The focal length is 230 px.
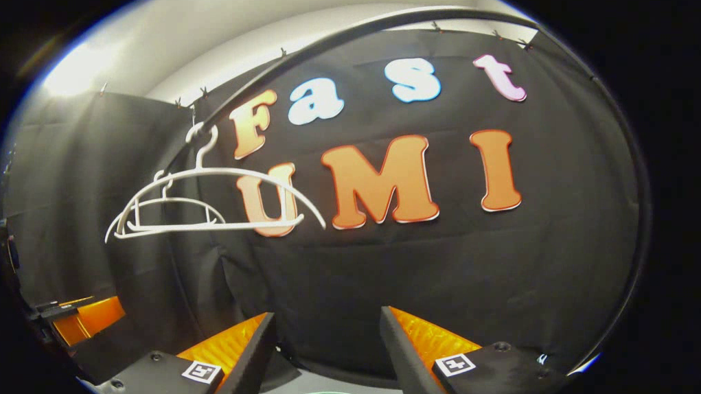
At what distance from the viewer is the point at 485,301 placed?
58.9cm

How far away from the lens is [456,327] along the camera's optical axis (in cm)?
62.8

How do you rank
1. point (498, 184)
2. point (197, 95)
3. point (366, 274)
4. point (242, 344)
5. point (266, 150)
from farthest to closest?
point (197, 95), point (266, 150), point (366, 274), point (498, 184), point (242, 344)

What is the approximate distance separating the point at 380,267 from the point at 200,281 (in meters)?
0.91

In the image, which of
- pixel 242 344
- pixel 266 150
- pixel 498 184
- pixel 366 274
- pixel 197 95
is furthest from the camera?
pixel 197 95

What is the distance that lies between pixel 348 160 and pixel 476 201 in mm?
453

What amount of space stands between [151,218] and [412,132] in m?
1.19

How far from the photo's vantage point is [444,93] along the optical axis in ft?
2.17

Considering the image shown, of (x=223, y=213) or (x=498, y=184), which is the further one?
(x=223, y=213)

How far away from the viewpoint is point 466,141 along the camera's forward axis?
63.5 centimetres

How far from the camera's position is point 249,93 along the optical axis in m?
0.24

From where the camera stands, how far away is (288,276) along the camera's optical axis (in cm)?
87.6

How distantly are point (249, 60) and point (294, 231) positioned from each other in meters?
1.30

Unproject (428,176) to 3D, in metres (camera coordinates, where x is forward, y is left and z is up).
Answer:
(0.670, -0.252, 0.080)

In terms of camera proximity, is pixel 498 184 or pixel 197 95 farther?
pixel 197 95

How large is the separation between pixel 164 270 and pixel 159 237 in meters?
0.18

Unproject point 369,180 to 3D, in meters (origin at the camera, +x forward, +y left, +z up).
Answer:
(0.723, -0.064, 0.064)

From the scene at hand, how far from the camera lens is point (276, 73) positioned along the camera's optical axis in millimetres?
210

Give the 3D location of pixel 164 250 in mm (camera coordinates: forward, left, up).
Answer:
(710, 854, -260)

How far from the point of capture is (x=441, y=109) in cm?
66.4

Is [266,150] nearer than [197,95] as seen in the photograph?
Yes

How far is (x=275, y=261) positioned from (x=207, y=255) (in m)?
0.42

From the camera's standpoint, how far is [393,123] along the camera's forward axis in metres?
0.71
